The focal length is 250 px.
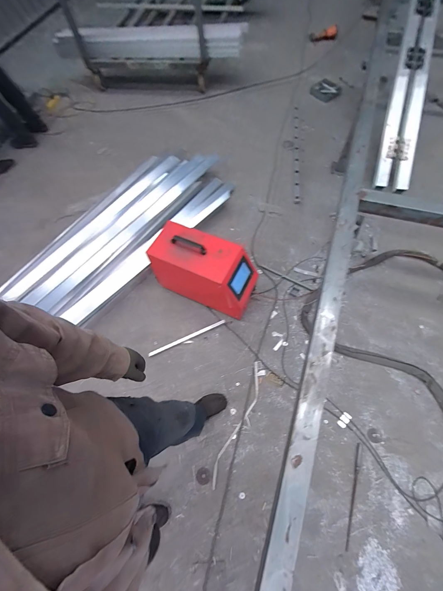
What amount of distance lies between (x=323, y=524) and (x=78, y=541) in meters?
1.300

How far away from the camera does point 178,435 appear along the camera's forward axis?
2.550 feet

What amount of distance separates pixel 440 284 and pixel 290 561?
1.688m

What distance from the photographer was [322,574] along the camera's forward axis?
3.220 feet

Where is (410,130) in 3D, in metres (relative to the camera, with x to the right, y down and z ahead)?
(1.414, -1.225, 1.920)

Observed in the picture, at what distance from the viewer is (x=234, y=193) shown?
6.471ft

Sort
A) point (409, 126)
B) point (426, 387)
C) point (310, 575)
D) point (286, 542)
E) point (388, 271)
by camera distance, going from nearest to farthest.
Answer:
point (286, 542), point (310, 575), point (426, 387), point (388, 271), point (409, 126)

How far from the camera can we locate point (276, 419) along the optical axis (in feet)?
4.081

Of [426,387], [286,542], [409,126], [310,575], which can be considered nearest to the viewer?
[286,542]

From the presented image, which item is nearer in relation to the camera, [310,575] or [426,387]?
[310,575]

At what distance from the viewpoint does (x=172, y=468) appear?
1166 mm

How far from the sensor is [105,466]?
11.52 inches

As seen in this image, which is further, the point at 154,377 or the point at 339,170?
the point at 339,170

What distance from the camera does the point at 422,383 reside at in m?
1.298

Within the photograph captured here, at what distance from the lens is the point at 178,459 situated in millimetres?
1157

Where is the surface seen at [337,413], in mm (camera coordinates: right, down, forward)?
(598, 615, 1256)

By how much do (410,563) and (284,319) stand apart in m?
1.176

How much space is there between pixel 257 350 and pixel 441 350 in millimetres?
1020

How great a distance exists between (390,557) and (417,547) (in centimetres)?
13.0

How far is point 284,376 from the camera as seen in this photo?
1.342 meters

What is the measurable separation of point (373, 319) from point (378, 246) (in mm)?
548

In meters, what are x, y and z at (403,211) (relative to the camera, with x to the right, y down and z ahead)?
(0.893, -0.403, 1.238)

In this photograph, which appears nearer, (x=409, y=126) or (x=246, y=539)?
(x=246, y=539)
